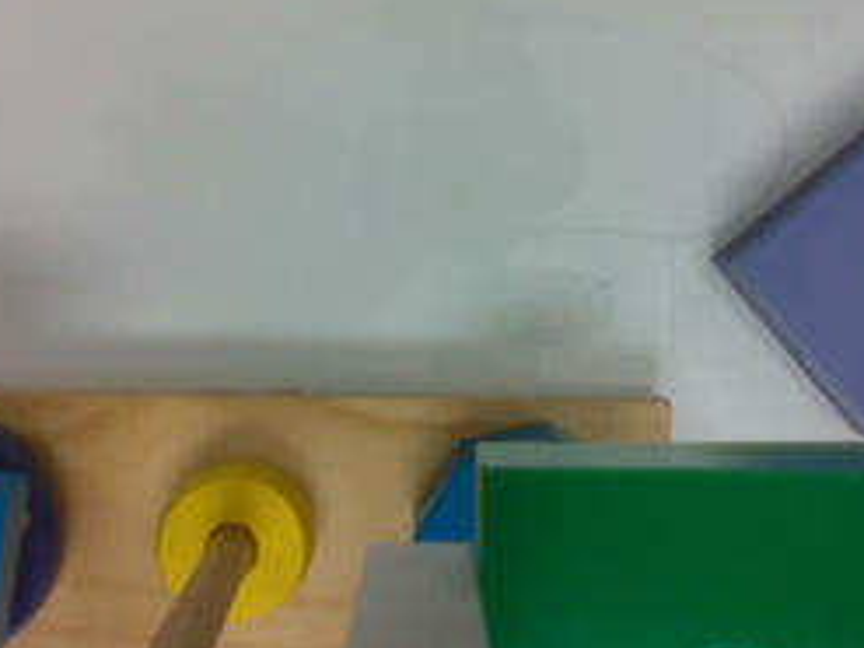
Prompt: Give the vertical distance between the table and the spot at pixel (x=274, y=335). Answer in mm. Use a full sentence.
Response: Relative to the table, the height of the spot at pixel (x=274, y=335) is 0 mm.

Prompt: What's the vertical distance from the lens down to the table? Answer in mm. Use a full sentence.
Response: The lens's height over the table is 359 mm.

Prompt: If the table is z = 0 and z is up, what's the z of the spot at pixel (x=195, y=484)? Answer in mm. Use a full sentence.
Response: The spot at pixel (x=195, y=484) is 33 mm above the table.

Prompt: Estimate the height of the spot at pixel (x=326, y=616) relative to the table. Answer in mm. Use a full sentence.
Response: Relative to the table, the height of the spot at pixel (x=326, y=616) is 18 mm.

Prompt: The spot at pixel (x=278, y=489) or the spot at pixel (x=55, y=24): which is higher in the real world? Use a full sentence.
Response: Of the spot at pixel (x=278, y=489) and the spot at pixel (x=55, y=24), the spot at pixel (x=278, y=489) is higher.

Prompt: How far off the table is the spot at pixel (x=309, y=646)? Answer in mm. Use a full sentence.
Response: Relative to the table, the height of the spot at pixel (x=309, y=646) is 18 mm.

